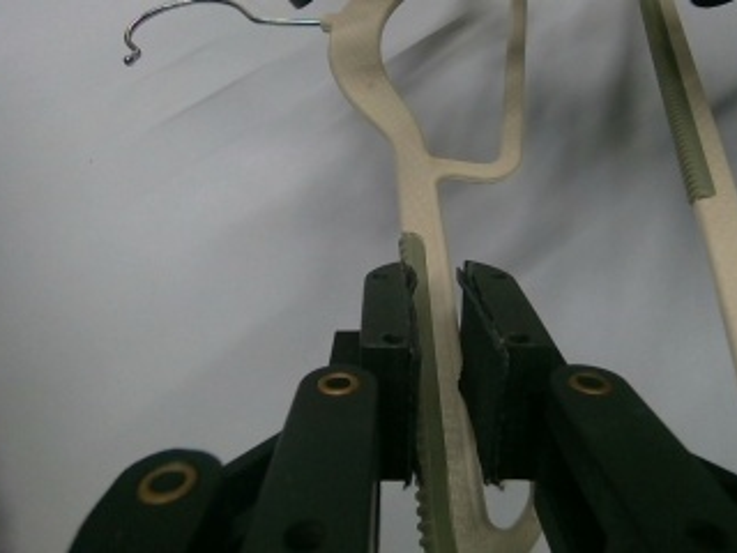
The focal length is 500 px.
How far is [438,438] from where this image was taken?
0.086 m

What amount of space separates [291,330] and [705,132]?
0.134 m

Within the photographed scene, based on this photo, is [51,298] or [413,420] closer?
[413,420]

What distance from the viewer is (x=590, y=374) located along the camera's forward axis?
0.237 feet

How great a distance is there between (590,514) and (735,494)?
0.017 m

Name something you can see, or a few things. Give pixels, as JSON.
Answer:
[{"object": "hanger", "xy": [420, 173]}]

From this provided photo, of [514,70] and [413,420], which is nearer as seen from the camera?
[413,420]

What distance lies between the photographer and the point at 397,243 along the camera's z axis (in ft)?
0.609

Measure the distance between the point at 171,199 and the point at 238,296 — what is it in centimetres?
6.0

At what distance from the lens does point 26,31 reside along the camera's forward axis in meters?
0.290

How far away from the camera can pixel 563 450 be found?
66 millimetres

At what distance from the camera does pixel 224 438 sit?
159mm

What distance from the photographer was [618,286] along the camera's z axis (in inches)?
6.45

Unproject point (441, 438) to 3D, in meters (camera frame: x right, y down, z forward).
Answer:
(0.013, 0.028, 0.086)

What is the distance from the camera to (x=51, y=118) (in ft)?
0.817

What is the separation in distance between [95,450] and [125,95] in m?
0.172

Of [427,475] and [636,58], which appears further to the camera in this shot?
[636,58]

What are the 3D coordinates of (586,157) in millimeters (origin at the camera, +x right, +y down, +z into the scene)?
(85, -46, 191)
